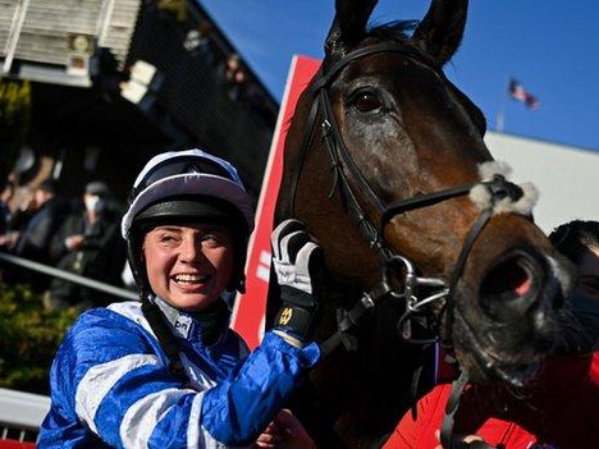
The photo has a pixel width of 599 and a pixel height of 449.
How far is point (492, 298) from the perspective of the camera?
1.97 metres

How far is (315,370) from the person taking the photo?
112 inches

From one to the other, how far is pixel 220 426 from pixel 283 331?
0.99 feet

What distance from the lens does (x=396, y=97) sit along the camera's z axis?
2.49 m

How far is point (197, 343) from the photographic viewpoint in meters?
2.37

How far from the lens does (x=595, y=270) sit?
8.45 feet

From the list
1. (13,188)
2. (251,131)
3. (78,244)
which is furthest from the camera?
(251,131)

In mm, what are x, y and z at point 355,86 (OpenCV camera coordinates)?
(165, -410, 2627)

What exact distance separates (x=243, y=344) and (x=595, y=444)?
40.9 inches

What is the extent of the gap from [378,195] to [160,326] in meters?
0.70

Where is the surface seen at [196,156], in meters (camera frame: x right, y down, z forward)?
(-0.29, -0.19, 2.54)

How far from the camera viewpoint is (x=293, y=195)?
9.34ft

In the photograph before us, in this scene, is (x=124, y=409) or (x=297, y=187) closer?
(x=124, y=409)

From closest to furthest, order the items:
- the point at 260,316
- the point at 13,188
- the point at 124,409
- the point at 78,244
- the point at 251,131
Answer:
the point at 124,409 < the point at 260,316 < the point at 78,244 < the point at 13,188 < the point at 251,131

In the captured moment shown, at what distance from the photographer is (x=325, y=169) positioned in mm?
2704

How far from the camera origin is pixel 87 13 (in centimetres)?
1519

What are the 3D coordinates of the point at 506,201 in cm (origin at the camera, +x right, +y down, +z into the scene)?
(49, -5, 208)

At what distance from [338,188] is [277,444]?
760 millimetres

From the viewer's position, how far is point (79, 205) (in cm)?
991

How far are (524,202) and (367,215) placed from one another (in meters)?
0.55

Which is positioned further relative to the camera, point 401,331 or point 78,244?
point 78,244

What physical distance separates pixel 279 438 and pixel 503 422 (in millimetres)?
610
